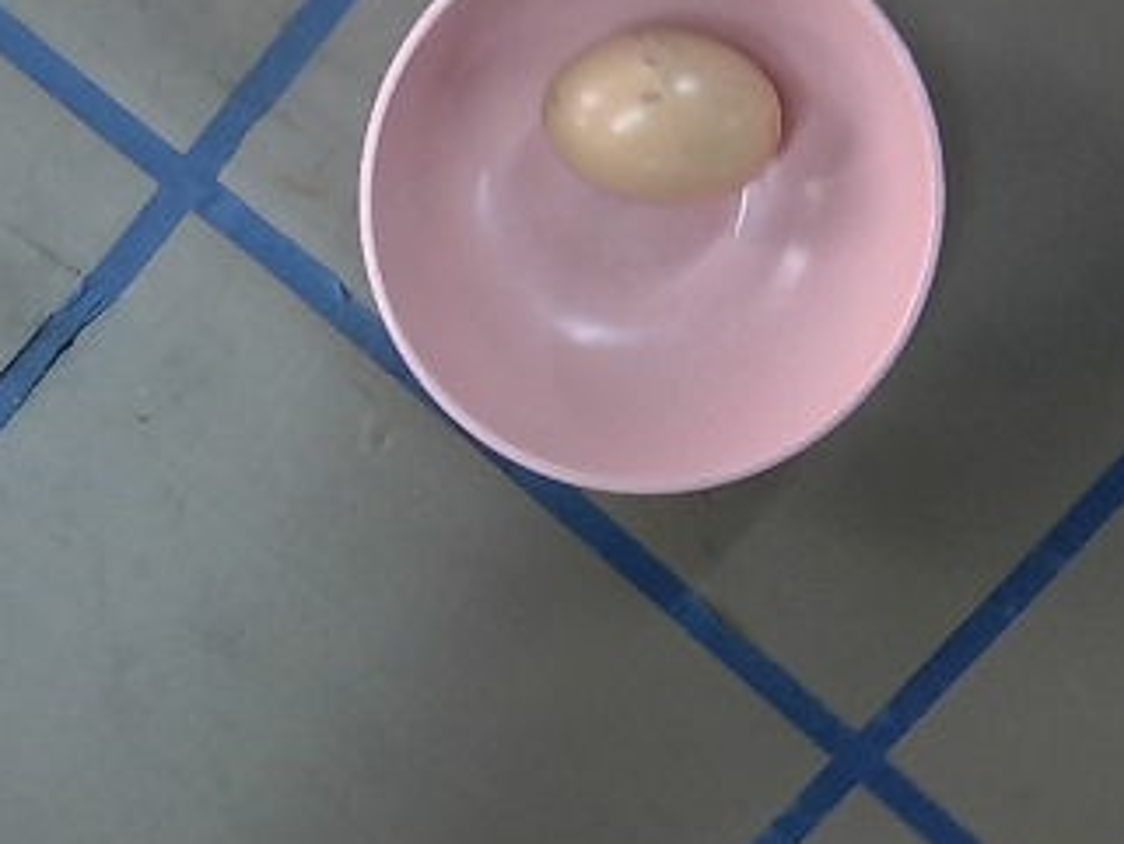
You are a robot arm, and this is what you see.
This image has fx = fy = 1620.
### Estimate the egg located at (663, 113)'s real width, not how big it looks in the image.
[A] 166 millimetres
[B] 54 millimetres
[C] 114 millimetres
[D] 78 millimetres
B

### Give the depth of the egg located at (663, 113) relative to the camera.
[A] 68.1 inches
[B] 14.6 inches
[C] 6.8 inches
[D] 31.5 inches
B

